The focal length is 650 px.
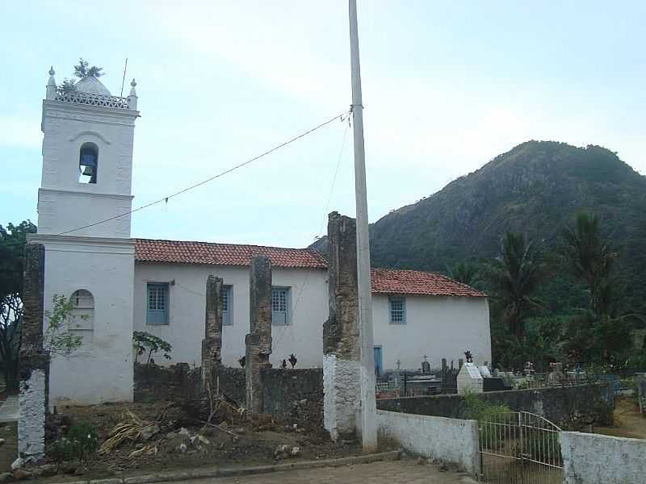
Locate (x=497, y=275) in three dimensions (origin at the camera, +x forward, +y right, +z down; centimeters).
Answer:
(3909, 1041, 200)

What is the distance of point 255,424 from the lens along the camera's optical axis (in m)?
14.4

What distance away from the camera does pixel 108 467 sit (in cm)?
1136

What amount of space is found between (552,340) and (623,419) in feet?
54.5

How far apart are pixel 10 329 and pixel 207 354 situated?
1918 cm

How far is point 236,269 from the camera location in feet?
93.5

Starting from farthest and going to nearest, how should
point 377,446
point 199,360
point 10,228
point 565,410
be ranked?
point 10,228, point 199,360, point 565,410, point 377,446

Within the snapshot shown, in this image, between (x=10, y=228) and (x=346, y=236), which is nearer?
(x=346, y=236)

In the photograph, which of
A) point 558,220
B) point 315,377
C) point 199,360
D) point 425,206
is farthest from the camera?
point 425,206

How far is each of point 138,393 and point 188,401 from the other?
411 centimetres

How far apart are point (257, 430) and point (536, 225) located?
46879 mm

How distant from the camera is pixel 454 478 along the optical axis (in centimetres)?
1004

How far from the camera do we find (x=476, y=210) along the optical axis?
6494 cm

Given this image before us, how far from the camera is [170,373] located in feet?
75.8

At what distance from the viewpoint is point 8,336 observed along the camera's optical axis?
35031 mm

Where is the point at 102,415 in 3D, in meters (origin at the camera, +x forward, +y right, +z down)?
(18.58, -6.26, 4.92)

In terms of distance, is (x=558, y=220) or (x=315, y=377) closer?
(x=315, y=377)

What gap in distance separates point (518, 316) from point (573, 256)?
476 cm

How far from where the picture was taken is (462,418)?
563 inches

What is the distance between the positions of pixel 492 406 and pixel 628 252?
38.8m

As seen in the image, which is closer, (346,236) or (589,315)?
(346,236)

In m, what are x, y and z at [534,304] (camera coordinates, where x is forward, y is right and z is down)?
(38.19, 12.39, 3.66)

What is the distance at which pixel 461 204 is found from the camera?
66.9 m
